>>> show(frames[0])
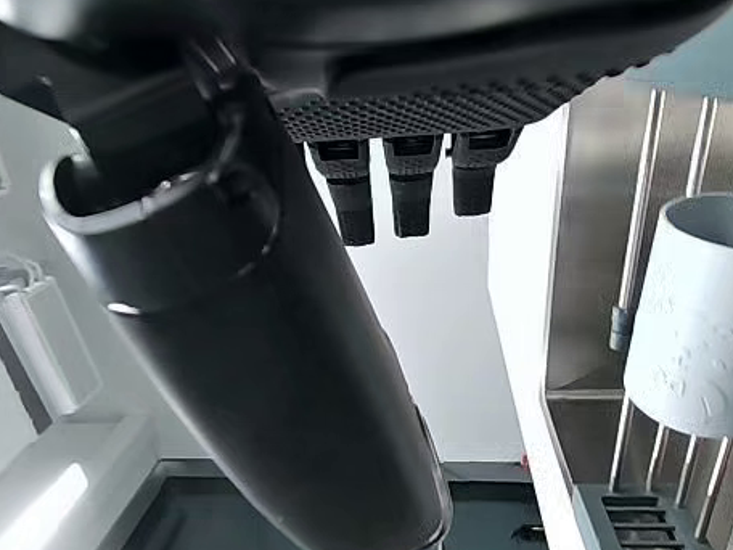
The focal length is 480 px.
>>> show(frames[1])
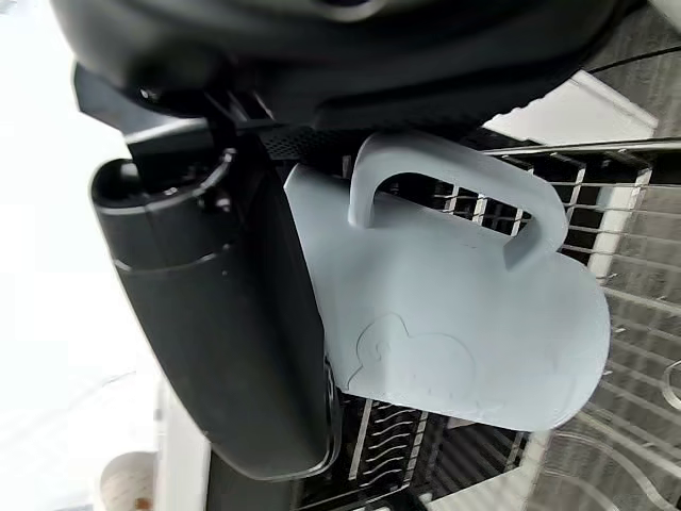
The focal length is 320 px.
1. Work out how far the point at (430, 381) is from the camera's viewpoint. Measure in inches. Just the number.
4.0
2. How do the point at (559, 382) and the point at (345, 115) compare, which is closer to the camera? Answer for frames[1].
point at (345, 115)
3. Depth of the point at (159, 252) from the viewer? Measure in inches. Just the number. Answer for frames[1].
2.0
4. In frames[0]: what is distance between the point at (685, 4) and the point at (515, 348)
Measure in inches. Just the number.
27.2
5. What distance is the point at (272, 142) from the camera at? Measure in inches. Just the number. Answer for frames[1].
3.6
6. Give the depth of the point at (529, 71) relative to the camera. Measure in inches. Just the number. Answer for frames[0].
2.4
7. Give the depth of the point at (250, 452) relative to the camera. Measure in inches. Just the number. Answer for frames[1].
3.0
